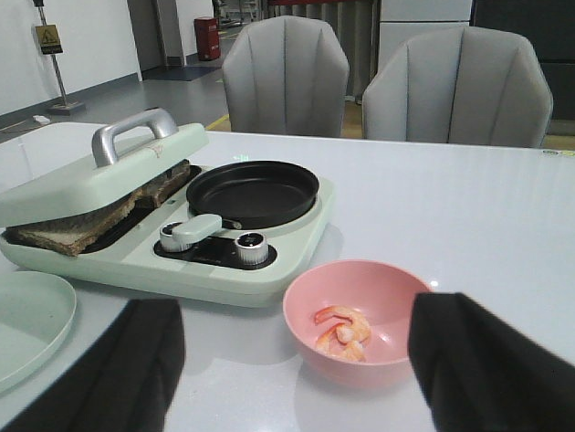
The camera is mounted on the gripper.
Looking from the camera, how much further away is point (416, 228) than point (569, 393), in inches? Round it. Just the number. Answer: 21
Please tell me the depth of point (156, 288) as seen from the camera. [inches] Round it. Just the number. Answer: 18
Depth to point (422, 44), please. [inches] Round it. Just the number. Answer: 50
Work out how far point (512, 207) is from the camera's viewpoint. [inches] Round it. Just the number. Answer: 25
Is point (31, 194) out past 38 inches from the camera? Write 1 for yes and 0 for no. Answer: 0
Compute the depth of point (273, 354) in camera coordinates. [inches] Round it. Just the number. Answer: 16
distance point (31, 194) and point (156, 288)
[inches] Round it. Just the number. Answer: 6
